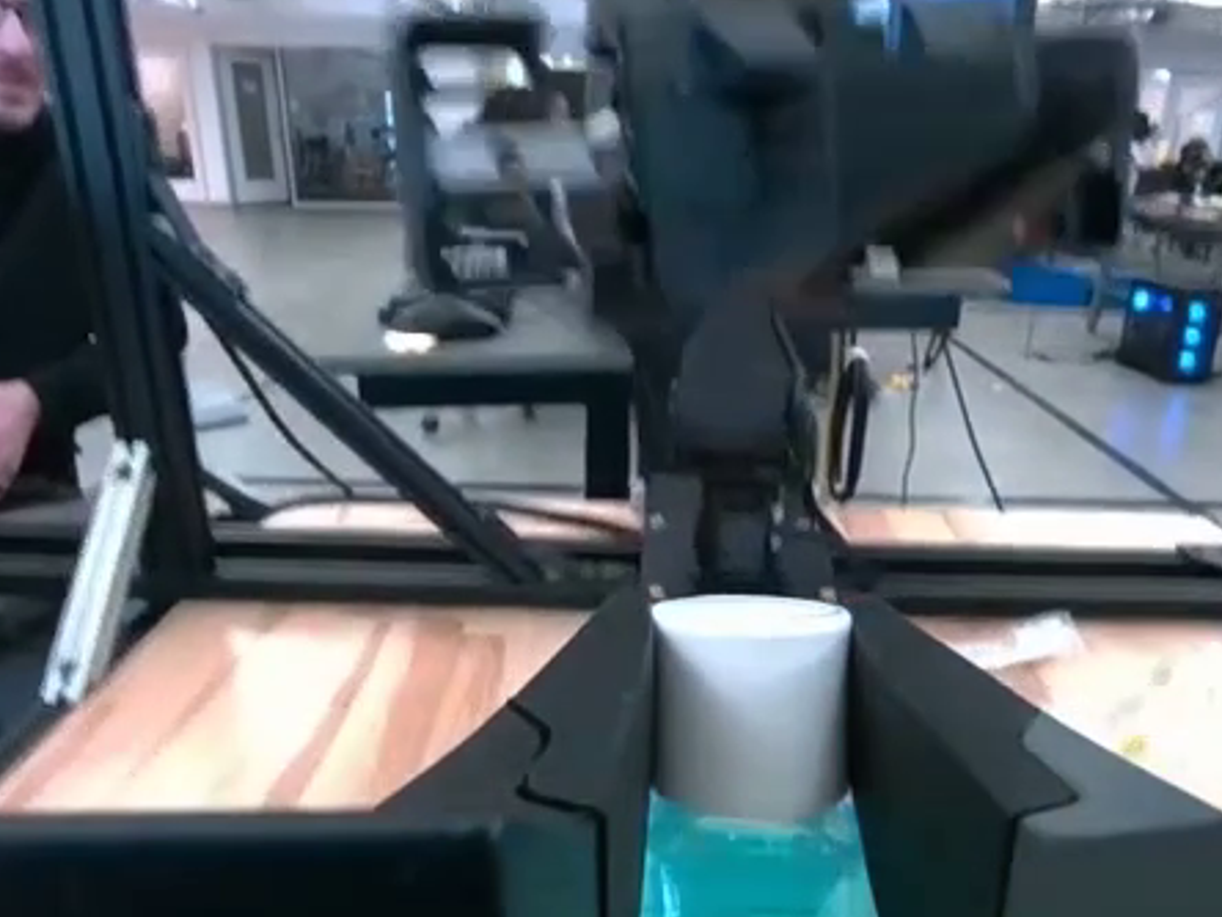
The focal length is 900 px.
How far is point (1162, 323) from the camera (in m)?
4.434
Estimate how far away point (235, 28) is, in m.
4.050
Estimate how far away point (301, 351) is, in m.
0.515
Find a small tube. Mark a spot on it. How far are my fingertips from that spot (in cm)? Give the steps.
Where the fingertips would meet: pixel (747, 631), depth: about 10.9 cm
Small tube: pixel (755, 651), depth: about 8.8 cm
Ahead = object depth - fingertip depth = 8.8 - 10.9 = -2.1 cm
Right of the fingertips: about -0.1 cm
Down from the fingertips: about -0.2 cm
Total distance = sqrt(ahead^2 + right^2 + down^2) = sqrt((-2.1)^2 + (-0.1)^2 + (-0.2)^2) = 2.1 cm
